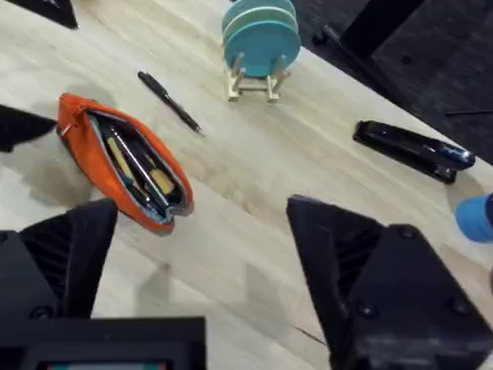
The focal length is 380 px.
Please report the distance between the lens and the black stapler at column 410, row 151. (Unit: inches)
23.8 in.
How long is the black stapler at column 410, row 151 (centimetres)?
17.2 cm.
